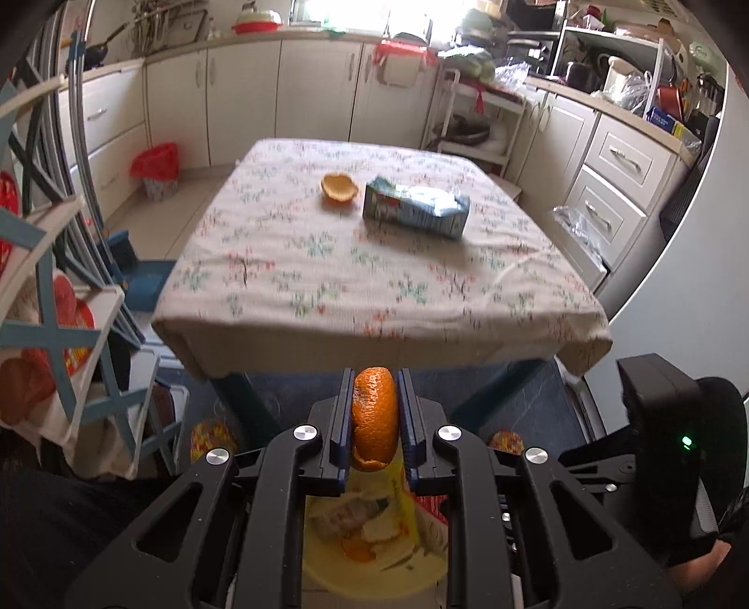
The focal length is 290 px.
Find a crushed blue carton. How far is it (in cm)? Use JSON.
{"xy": [416, 211], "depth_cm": 31.4}
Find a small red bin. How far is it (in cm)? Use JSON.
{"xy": [156, 167], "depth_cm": 94.9}
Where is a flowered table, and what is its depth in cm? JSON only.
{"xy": [327, 280], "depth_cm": 25.2}
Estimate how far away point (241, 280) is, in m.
0.235
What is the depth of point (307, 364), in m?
0.253
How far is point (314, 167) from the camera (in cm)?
43.7
